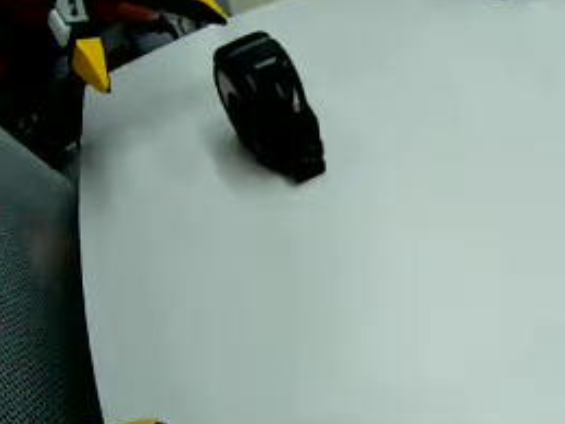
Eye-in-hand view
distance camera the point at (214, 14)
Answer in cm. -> 38.3 cm
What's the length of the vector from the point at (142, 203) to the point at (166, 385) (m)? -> 0.154 m
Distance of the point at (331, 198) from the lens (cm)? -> 28.8 cm
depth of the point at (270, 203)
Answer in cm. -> 30.0 cm
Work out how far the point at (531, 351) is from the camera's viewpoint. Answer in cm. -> 18.0 cm
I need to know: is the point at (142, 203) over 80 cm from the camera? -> no
